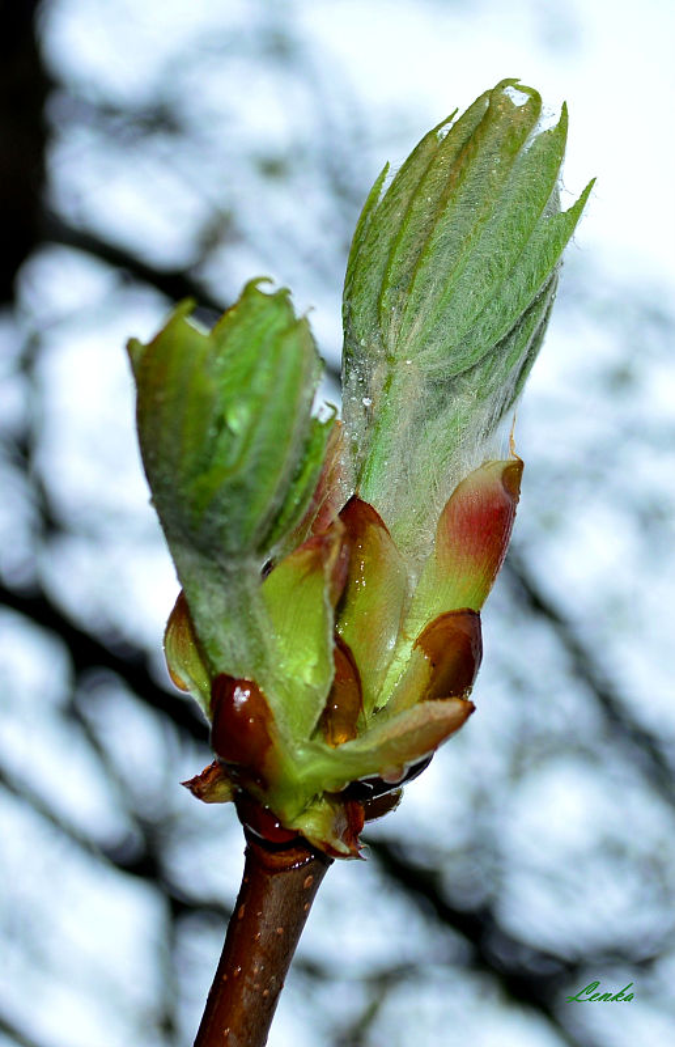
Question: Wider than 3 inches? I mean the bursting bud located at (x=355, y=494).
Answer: No.

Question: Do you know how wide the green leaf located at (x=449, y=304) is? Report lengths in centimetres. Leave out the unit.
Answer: 2

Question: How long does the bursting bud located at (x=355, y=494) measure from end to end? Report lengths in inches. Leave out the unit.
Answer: 3

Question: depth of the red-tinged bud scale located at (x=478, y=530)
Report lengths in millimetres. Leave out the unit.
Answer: 149

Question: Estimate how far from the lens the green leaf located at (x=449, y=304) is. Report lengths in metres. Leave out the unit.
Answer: 0.15

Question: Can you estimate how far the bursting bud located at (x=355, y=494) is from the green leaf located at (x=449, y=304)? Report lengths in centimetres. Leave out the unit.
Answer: 2

